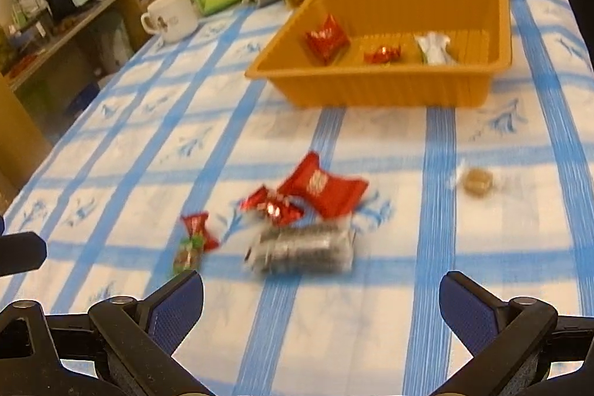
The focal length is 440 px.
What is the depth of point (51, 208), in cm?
51.5
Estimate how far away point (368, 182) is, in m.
0.365
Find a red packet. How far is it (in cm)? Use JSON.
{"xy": [322, 186], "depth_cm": 36.4}
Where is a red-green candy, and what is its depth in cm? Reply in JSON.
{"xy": [193, 245], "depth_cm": 37.3}
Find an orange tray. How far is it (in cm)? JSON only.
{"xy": [381, 94], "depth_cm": 43.9}
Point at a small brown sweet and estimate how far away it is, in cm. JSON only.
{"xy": [476, 181], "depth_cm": 34.2}
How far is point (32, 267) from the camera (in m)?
0.177
